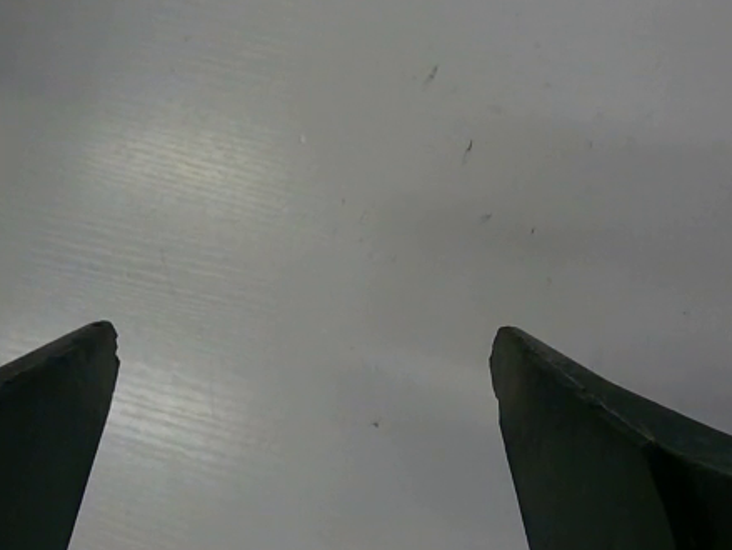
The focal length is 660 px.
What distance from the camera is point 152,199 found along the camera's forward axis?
0.288 m

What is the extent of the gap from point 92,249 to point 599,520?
10.08 inches

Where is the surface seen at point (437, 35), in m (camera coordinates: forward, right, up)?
(0.280, 0.030, 0.102)

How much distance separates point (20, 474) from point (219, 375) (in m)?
0.185

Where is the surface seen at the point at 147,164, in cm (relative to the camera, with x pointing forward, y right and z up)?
(28.8, -9.9, 5.0)

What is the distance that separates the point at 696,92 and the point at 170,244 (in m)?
0.231

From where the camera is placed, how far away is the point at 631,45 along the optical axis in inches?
10.81

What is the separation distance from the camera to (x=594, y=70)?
27.6 cm

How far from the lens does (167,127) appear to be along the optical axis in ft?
0.944

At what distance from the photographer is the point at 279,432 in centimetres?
28.5

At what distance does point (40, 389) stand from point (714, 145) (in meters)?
0.266

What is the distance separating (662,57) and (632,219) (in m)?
0.068

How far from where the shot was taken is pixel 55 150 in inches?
11.46

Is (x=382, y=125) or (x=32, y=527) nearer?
(x=32, y=527)

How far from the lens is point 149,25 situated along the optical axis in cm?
28.8

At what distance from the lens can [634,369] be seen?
0.904 feet

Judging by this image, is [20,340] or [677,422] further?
[20,340]

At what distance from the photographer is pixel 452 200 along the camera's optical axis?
28.0 centimetres

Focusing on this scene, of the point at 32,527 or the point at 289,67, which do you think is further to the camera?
the point at 289,67

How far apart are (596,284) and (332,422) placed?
0.409 ft

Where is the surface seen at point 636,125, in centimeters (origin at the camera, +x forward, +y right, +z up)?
(27.5, 11.1, 6.2)
